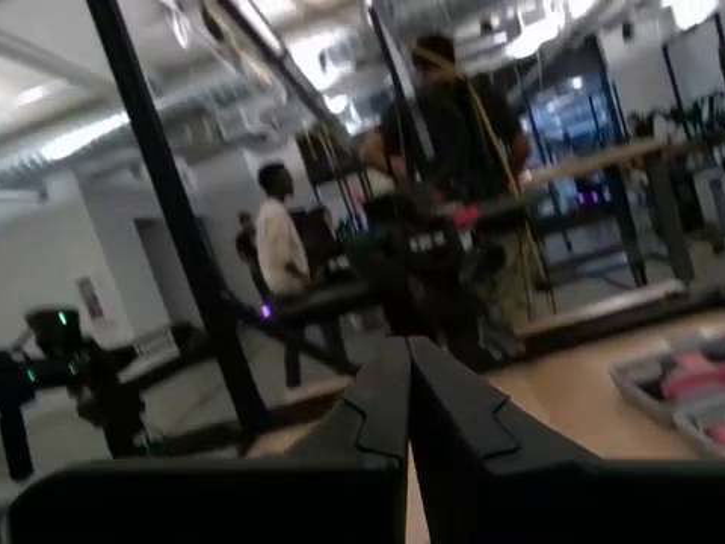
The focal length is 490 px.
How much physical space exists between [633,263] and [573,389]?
245.7 cm

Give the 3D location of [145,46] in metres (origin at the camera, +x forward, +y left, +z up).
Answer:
(3.725, 1.658, 1.725)

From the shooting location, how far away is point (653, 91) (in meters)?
4.751

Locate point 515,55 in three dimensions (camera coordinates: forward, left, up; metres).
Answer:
(5.049, -1.580, 2.234)

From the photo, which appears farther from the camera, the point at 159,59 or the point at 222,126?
the point at 222,126

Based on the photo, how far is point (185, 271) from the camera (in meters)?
0.750

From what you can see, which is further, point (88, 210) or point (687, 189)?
point (88, 210)

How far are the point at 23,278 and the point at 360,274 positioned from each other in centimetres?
559.0

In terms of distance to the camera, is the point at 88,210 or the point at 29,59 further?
the point at 88,210

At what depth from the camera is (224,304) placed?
759 mm

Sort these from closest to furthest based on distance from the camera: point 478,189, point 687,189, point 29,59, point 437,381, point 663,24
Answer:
1. point 437,381
2. point 478,189
3. point 29,59
4. point 687,189
5. point 663,24

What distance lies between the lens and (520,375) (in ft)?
2.224

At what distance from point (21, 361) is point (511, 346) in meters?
0.717

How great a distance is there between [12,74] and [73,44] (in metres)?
0.625

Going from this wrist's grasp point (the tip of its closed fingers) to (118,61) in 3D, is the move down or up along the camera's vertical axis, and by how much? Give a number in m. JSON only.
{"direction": "up", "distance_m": 0.330}

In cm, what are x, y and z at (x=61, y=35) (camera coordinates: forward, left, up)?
(325.3, 202.0, 158.2)

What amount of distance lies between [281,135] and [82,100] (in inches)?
75.72

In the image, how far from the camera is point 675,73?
15.200 feet

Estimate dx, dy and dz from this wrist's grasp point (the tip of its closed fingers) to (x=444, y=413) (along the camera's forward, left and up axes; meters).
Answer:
(-0.037, -0.002, -0.002)

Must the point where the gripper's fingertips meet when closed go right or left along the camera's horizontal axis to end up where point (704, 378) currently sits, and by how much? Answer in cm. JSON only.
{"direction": "right", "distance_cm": 32.5}

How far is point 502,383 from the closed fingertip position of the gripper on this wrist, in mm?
604

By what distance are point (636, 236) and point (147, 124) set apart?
289.1 cm

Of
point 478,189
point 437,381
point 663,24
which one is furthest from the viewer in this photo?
point 663,24

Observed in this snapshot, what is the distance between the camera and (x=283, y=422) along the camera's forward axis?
77.5 centimetres

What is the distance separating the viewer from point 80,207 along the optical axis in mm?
5095

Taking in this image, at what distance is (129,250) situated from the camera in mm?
5359

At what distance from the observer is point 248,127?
5165mm
